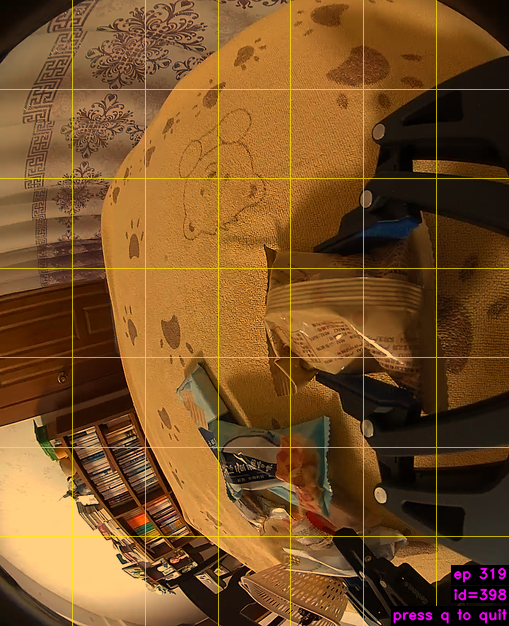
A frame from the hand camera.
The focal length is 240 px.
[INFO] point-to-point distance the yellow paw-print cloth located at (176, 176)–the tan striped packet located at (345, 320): 0.22 meters.
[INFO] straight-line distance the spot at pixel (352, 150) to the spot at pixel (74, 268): 1.32 meters.
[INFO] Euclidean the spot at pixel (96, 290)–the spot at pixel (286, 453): 1.61 meters.
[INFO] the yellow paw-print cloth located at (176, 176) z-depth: 0.20 meters.
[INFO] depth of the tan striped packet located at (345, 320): 0.08 meters.
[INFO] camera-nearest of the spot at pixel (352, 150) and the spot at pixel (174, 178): The spot at pixel (352, 150).
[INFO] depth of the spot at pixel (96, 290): 1.32 meters.
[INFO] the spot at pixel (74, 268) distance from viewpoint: 0.96 meters.
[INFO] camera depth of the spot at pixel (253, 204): 0.15 meters.
